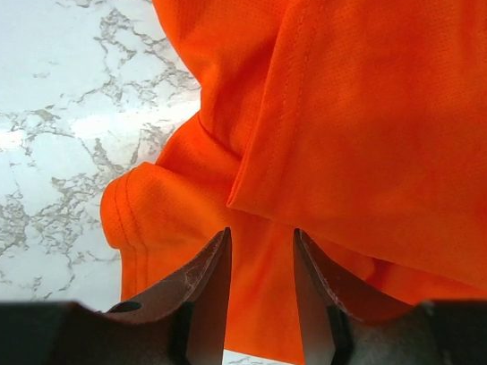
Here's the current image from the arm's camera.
<question>Along the approach direction, how far is the orange shirt at pixel (375, 117) past the fingertips?</question>
<answer>3.9 cm</answer>
<question>Relative to the hand, does the orange shirt at pixel (375, 117) fall on the left or right?</question>
<answer>Right</answer>
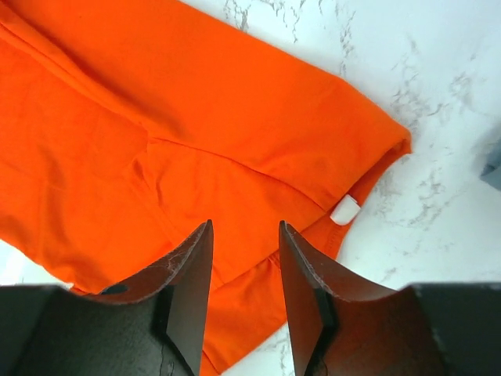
<question>Along the approach direction, how far is the cloth at pixel (153, 121) past the fingertips?</question>
<answer>15.7 cm</answer>
<question>Relative to the hand, does the cloth at pixel (153, 121) fall on the left or right?</question>
<answer>Left</answer>
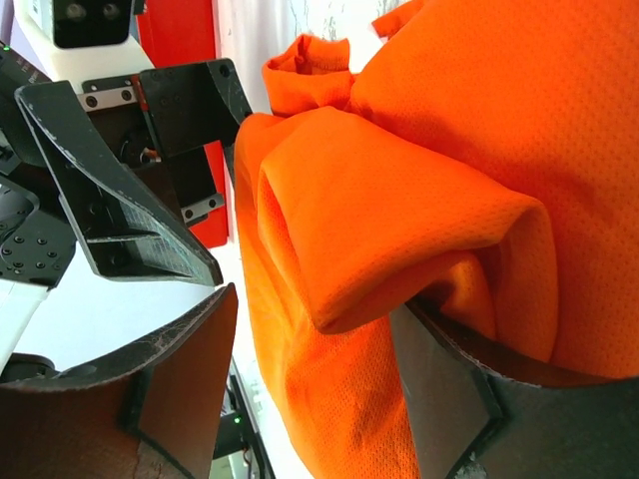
<question>Relative to the hand, does the cloth at pixel (460, 174) fall on the left or right?</question>
<answer>Right</answer>
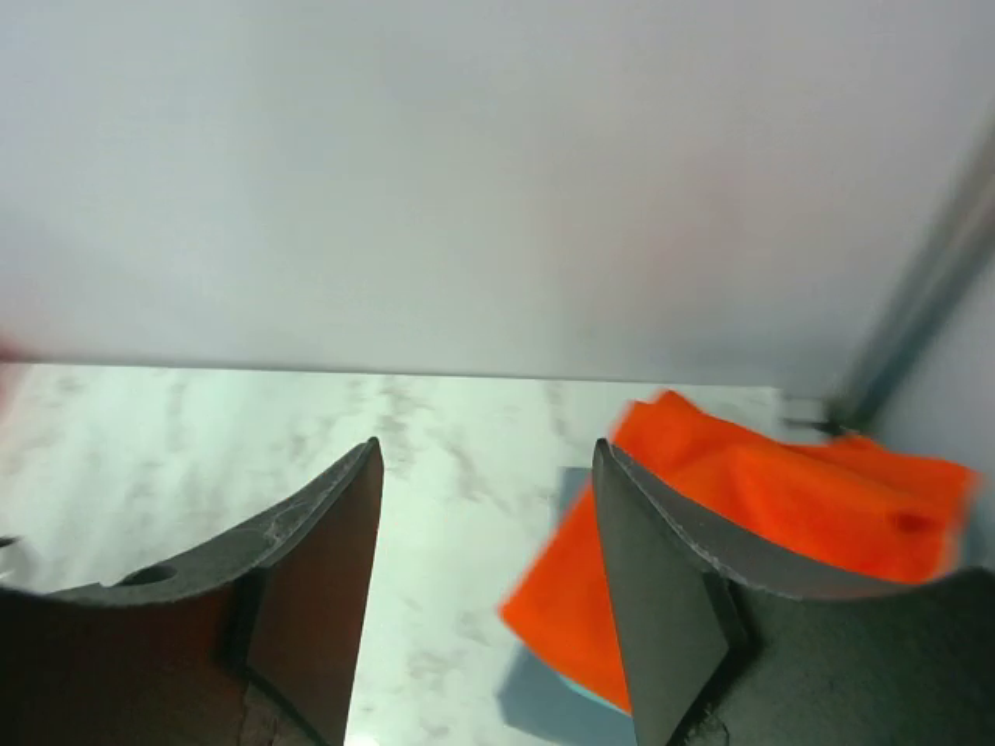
<question>Relative to the hand, does the cloth at pixel (865, 508) fall on the left or right?</question>
<answer>Right</answer>
